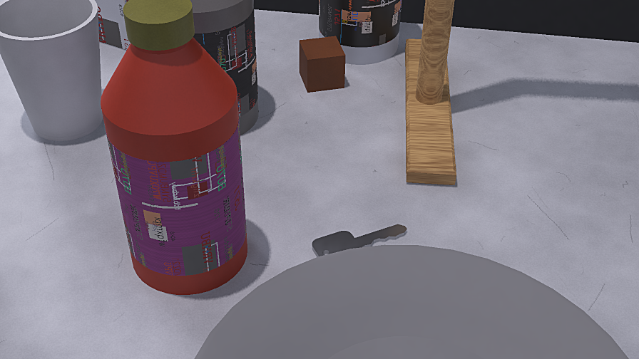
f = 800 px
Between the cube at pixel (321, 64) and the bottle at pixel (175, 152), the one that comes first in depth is the bottle.
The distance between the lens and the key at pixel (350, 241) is 0.45 m.
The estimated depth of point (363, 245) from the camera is 0.45 m.
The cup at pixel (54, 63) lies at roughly 0.48 m from the camera.
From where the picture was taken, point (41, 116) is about 0.51 m away.
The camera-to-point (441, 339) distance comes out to 0.40 m.
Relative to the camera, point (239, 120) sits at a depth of 0.53 m.
